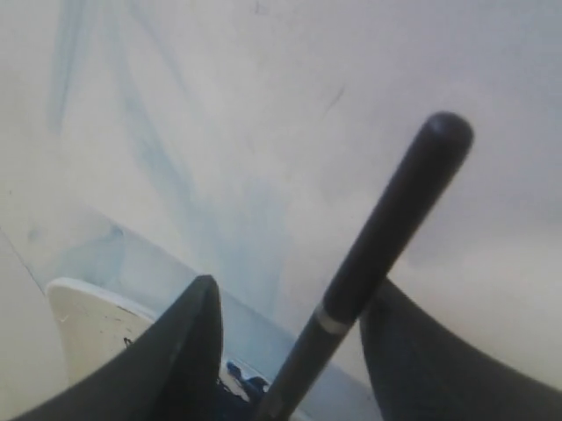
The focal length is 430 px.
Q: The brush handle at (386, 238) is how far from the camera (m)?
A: 0.081 m
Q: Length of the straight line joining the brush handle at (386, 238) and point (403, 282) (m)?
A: 0.060 m
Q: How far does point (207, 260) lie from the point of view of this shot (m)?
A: 0.184 m
